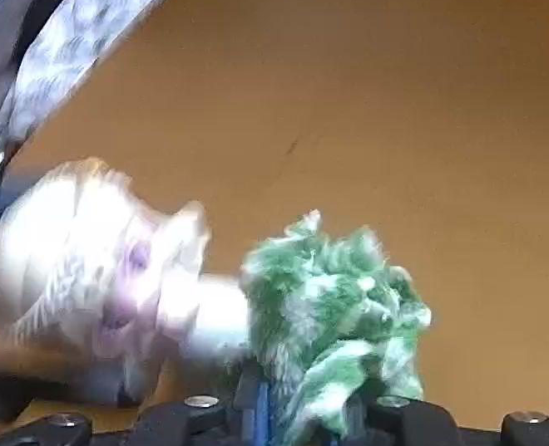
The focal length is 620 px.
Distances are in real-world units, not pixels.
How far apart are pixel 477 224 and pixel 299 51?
0.371 feet

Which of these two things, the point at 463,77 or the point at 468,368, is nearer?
the point at 468,368

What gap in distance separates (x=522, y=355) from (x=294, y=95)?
129 millimetres

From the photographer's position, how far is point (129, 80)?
28.5 cm

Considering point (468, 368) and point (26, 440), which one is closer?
point (26, 440)

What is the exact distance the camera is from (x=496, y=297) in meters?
0.141

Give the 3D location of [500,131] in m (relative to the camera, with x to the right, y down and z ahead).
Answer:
(0.065, -0.027, 0.169)

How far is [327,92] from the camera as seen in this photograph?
0.700 ft

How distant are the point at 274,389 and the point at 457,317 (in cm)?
5.5

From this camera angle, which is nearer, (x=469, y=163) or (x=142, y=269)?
(x=142, y=269)

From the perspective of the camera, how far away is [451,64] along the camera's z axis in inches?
7.63

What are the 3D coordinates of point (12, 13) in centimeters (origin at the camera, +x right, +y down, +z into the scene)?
(-40.5, -32.3, 85.4)

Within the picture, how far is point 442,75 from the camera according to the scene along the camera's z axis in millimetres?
193

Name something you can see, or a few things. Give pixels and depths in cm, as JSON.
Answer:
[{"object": "green cloth", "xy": [333, 321], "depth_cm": 11.0}]

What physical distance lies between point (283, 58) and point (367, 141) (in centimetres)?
6.6

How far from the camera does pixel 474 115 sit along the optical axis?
17.7 centimetres

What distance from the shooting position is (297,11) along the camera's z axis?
25.4 cm

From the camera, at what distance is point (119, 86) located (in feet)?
0.942
